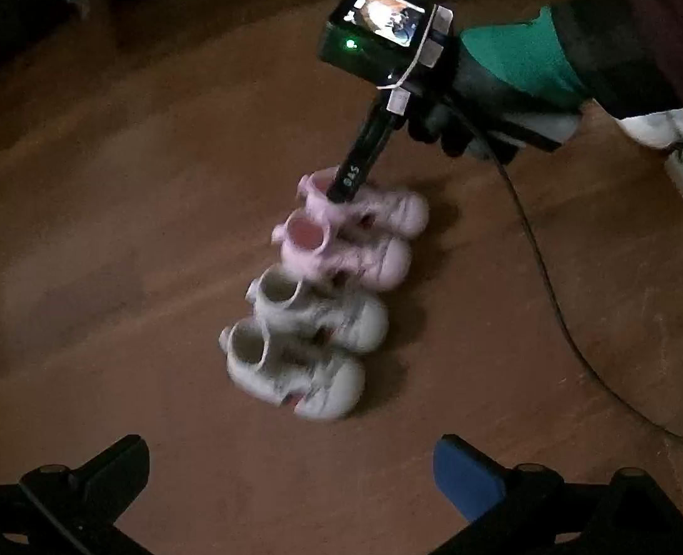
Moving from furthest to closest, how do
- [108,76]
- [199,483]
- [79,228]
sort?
[108,76]
[79,228]
[199,483]

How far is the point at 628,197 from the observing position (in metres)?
0.54

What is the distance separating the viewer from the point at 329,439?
1.423 feet

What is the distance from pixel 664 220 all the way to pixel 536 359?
28.8 centimetres

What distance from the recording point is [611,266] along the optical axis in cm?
49.4

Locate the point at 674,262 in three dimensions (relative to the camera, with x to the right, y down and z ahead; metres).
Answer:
(0.421, -0.033, 0.486)

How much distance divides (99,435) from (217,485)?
5.82 inches

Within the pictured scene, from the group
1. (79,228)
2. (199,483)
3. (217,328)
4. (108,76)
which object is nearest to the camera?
(199,483)

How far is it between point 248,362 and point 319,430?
9.5 centimetres

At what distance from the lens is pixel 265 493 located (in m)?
0.41

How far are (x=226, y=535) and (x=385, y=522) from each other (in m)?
0.15

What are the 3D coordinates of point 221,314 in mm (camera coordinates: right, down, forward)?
(-129, 39, 499)

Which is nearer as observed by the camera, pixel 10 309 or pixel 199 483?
pixel 199 483

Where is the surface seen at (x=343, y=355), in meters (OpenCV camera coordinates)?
(0.003, 0.075, 0.447)

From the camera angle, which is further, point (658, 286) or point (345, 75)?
point (345, 75)

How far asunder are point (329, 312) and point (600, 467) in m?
0.32

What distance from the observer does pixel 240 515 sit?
39.8 centimetres

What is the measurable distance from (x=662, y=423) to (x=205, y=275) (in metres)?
0.54

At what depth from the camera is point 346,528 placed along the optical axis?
0.39 meters

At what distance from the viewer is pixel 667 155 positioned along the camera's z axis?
566mm

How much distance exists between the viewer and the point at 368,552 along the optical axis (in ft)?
1.24

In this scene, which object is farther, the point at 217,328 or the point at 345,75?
the point at 345,75

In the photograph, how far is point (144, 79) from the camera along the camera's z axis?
78.4 cm
